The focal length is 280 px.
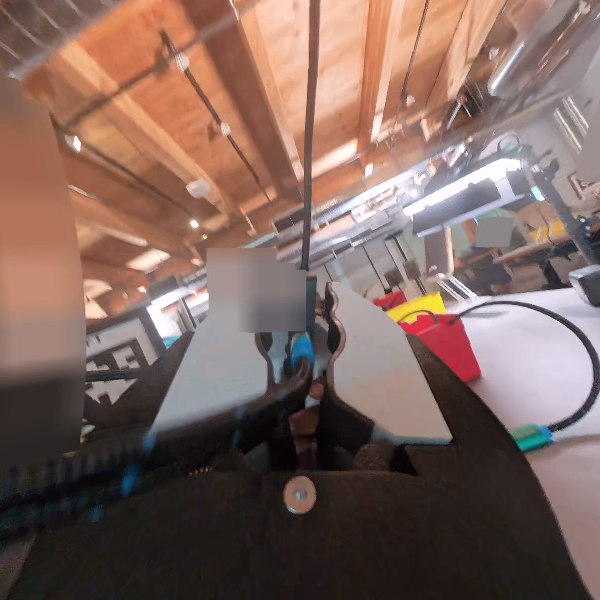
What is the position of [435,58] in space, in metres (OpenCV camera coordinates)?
(1.832, -3.238, 3.825)

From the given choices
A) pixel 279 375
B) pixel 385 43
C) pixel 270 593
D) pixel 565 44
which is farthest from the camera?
pixel 565 44

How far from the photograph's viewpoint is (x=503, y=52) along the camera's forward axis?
3852mm

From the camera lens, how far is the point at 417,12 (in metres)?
3.049

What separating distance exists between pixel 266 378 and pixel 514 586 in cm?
5.8

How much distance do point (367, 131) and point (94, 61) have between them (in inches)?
134.36

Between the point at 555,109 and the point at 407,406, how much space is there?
6.896 meters

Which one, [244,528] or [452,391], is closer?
[244,528]

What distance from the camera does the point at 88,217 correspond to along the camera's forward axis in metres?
3.181

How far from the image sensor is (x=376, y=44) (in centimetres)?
293.1

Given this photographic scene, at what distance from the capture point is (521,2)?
9.528ft

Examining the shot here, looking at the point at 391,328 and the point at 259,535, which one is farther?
the point at 391,328

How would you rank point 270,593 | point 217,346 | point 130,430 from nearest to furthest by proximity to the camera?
point 270,593 → point 130,430 → point 217,346

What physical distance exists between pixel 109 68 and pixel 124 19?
388mm

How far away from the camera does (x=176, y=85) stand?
2636mm

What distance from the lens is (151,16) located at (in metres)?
2.088

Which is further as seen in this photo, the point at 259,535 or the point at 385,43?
the point at 385,43

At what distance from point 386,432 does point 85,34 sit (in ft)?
10.302

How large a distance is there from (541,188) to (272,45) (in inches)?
119.73

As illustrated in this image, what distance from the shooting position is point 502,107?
4382mm

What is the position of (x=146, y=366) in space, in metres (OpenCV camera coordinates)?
(-0.367, 0.163, 0.663)

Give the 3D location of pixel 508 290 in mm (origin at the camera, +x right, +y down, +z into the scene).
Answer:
(3059, -113, 4111)

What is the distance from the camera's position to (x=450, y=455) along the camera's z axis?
0.196ft
